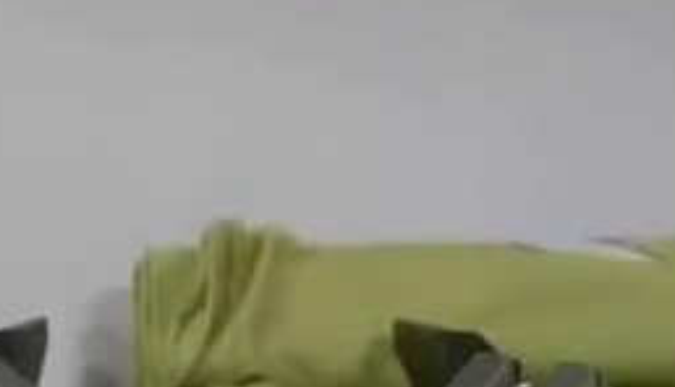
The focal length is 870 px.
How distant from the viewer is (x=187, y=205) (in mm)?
304

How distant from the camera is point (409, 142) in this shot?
35.7 centimetres

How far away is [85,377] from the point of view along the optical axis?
0.772 ft

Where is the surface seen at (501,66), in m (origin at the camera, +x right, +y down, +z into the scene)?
(0.074, -0.060, 0.420)

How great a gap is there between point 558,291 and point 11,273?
167 millimetres

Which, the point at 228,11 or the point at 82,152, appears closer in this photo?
the point at 82,152

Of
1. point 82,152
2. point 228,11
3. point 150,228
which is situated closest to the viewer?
point 150,228

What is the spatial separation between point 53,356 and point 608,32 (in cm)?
33.4

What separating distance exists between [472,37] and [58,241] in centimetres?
24.4

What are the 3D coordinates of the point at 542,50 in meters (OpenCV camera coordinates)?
(0.096, -0.069, 0.438)

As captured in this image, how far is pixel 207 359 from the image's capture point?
23.5 cm

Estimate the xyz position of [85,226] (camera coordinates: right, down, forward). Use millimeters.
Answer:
(-87, 12, 288)

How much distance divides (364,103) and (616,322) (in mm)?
148

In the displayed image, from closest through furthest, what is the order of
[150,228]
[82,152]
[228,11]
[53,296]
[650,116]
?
[53,296] → [150,228] → [82,152] → [650,116] → [228,11]

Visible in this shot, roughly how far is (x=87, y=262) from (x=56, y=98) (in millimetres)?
110

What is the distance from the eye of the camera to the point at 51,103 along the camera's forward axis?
0.352 meters

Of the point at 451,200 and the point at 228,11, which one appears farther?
the point at 228,11

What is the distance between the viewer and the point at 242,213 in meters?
0.303

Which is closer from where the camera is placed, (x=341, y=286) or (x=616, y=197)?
(x=341, y=286)

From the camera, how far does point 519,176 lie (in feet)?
1.129

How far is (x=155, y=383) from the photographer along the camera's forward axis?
0.231 metres

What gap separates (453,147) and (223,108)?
0.095 meters

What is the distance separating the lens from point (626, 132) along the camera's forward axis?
38.1 centimetres
